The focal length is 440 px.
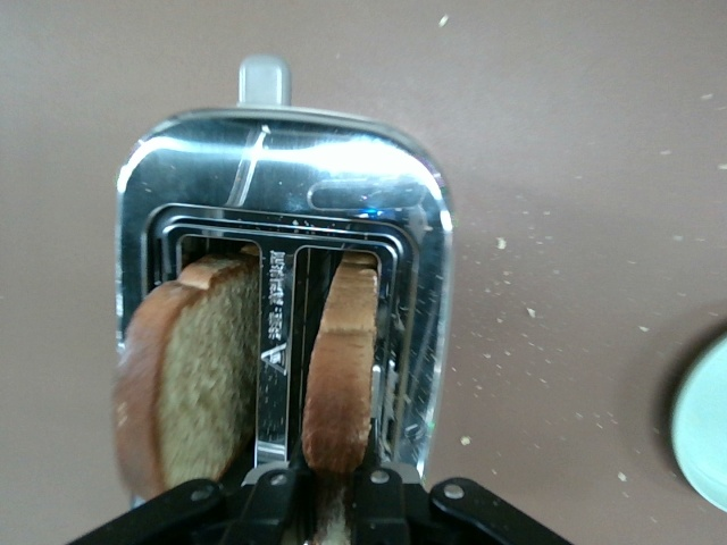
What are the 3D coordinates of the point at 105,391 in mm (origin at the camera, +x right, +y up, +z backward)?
(-248, -107, -412)

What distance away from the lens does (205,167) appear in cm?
18.2

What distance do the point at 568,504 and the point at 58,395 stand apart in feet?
1.634

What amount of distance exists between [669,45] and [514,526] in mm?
380

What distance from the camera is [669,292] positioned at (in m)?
0.369

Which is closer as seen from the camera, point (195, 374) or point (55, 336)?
point (195, 374)

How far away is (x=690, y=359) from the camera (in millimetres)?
380

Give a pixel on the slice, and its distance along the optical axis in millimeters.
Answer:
(342, 363), 135 millimeters

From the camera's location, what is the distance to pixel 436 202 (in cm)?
18.2

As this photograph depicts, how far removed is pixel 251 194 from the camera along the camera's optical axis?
183 millimetres

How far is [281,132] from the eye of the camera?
0.178 meters

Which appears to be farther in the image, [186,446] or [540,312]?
[540,312]

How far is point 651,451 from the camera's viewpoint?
40.1 centimetres

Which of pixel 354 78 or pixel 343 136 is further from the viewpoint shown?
pixel 354 78

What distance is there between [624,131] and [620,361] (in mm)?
195

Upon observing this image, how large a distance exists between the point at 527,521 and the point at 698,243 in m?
0.362

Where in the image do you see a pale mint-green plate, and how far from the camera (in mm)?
[707, 432], 389 mm

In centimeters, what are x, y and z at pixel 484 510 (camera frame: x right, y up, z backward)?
(2.7, -5.4, -10.2)

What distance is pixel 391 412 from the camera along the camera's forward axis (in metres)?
0.204
